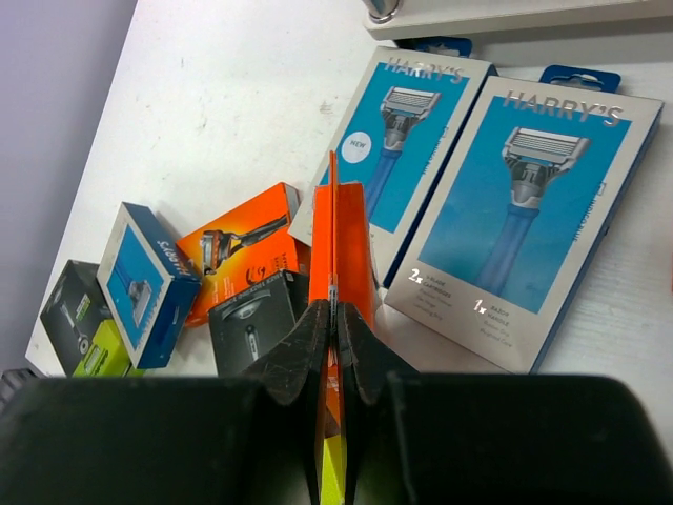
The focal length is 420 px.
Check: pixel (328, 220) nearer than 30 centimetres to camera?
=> Yes
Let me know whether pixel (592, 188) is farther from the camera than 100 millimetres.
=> Yes
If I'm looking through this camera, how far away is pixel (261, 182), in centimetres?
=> About 46 centimetres from the camera.
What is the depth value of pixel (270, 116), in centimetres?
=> 48 centimetres or so.
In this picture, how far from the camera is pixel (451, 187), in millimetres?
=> The camera is 304 millimetres from pixel (451, 187).
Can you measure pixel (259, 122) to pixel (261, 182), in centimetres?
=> 8 centimetres
